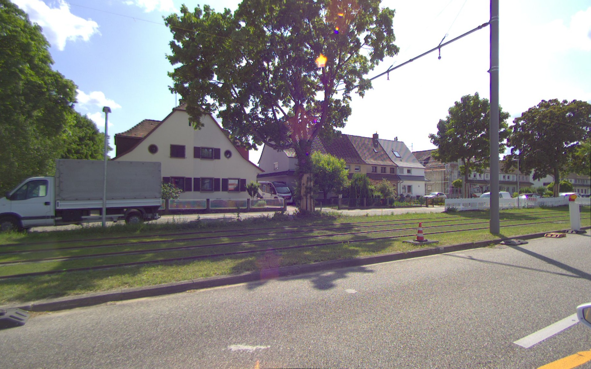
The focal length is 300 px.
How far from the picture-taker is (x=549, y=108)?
32719 millimetres

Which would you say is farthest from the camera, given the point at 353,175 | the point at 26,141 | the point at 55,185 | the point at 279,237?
the point at 353,175

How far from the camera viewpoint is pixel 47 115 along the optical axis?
11.6 m

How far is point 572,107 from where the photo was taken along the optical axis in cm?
3234

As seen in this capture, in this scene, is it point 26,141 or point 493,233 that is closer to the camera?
point 493,233

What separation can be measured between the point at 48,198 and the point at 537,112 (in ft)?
141

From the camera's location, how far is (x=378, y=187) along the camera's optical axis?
3315 cm

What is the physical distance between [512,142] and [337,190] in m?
22.0

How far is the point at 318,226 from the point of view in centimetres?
1269

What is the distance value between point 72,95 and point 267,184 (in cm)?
2407

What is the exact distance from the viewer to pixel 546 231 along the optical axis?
36.7ft

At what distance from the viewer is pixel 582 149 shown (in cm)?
4236

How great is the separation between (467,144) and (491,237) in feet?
57.8

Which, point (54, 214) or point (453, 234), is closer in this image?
point (453, 234)

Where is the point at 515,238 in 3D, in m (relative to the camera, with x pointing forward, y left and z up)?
(9.50, -6.82, -1.57)

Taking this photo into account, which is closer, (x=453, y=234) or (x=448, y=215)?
(x=453, y=234)

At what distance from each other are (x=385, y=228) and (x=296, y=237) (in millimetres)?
4346

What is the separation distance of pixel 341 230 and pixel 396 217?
264 inches

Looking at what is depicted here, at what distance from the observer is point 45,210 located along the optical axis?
11.6 m

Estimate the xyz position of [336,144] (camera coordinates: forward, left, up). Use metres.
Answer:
(44.61, -5.72, 6.05)

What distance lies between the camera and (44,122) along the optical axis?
11.5m

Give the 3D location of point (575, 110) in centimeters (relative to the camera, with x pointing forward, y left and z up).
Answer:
(3146, -2885, 760)

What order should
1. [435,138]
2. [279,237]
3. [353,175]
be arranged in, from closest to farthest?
1. [279,237]
2. [435,138]
3. [353,175]
